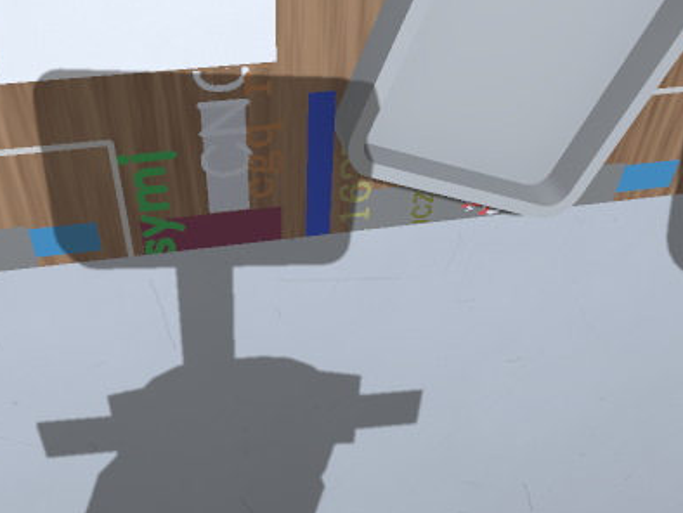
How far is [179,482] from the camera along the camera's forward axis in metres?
0.254

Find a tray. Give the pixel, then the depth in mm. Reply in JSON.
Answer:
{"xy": [539, 30], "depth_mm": 174}

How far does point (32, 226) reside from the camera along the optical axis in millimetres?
174

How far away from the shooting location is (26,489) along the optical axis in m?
0.236

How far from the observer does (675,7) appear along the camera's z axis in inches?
6.85

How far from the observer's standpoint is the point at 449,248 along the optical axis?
21.5cm

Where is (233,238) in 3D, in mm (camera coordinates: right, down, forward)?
(-30, -5, 192)

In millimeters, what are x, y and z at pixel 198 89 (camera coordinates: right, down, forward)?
(-33, -38, 164)

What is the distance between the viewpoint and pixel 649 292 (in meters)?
0.249

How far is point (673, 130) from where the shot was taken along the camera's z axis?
0.207 meters

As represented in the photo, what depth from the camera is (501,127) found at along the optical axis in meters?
0.188
